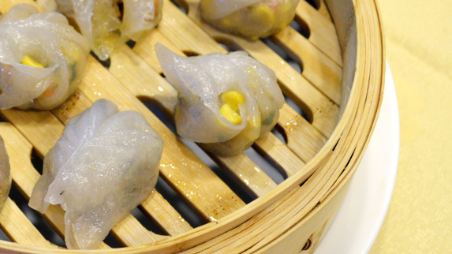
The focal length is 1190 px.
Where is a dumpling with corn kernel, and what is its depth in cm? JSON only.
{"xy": [26, 58], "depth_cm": 49.6}
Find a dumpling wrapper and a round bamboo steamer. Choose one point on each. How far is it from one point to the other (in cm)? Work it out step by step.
Dumpling wrapper: at (98, 171), depth ≈ 46.6 cm
Round bamboo steamer: at (195, 192), depth ≈ 48.6 cm
Offset across the image ≈ 4.1 cm
Depth offset = 48.6 − 46.6 = 2.0 cm
Total distance = √(offset across the image² + depth offset²) = √(4.1² + 2.0²) = 4.6 cm
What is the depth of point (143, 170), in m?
0.473
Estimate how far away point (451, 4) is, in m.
0.622
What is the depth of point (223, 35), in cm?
53.5
